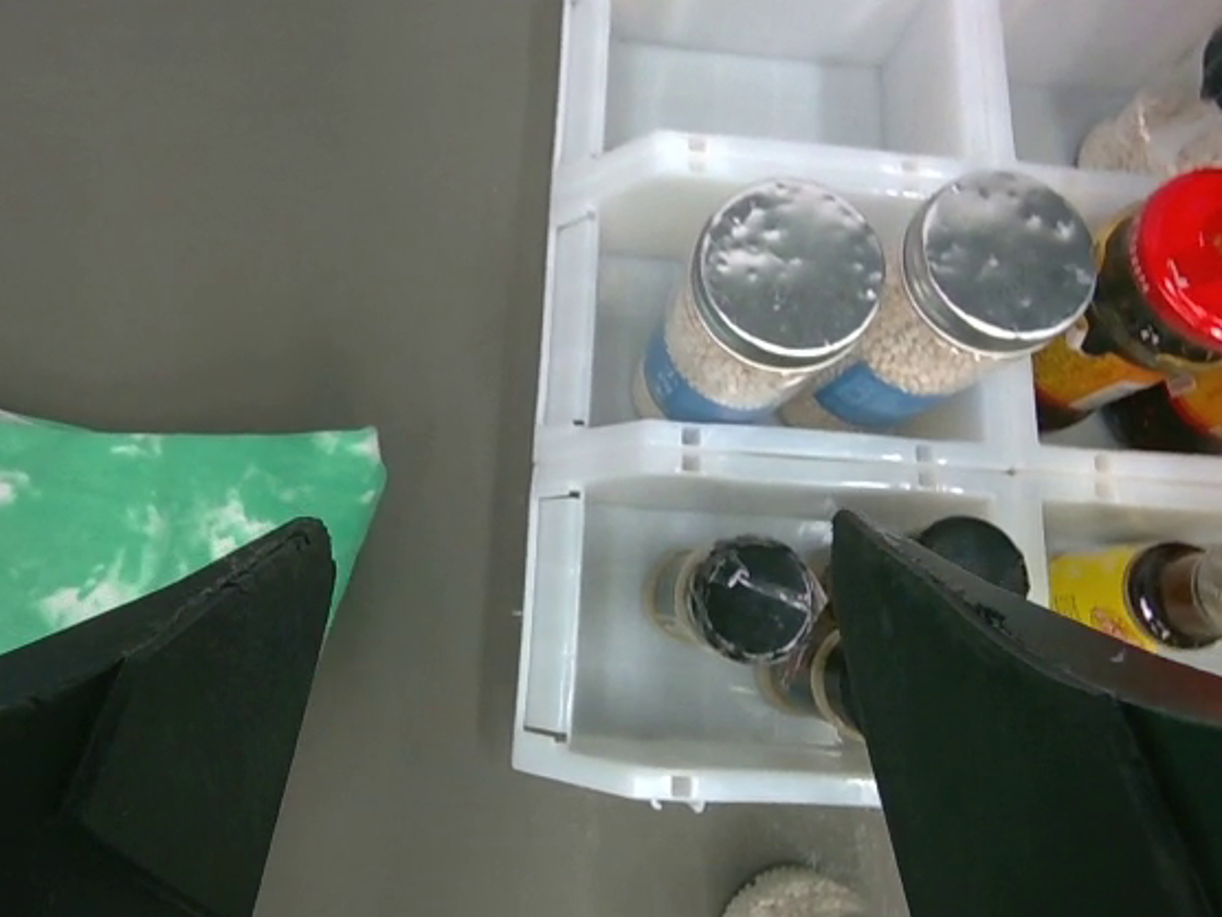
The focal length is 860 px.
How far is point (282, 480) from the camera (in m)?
0.324
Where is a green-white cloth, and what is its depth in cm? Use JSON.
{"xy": [5, 524], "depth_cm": 33.1}
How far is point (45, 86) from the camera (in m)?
0.414
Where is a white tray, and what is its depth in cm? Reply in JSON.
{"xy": [739, 51], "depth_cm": 44.5}
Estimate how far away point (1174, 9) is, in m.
0.401
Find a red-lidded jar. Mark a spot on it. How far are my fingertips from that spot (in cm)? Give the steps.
Where the fingertips would meet: at (576, 536), depth ≈ 14.9 cm
Red-lidded jar: at (1179, 302), depth ≈ 27.9 cm
Forward = object depth - fingertip depth = 27.9 - 14.9 = 13.0 cm
Right of the fingertips ≈ 19.9 cm
Down from the fingertips ≈ -6.0 cm
Distance = √(forward² + right² + down²) = √(13.0² + 19.9² + (-6.0)²) = 24.5 cm
